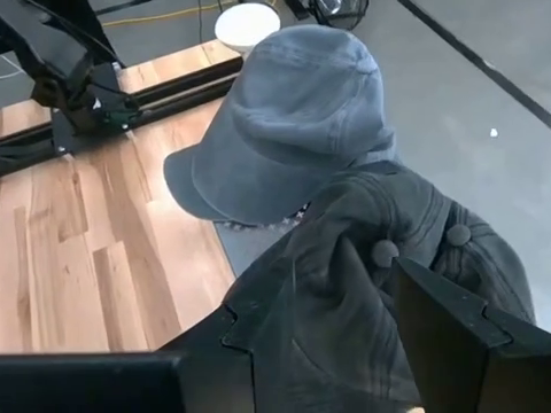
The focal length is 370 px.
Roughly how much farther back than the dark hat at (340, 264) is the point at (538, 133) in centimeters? 141.4 cm
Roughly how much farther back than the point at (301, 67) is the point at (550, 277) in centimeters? 92.5 cm
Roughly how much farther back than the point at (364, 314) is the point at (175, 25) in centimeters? 229.1 cm
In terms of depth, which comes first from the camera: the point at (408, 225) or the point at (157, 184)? the point at (408, 225)
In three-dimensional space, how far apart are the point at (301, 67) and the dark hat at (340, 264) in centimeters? 21.1 cm
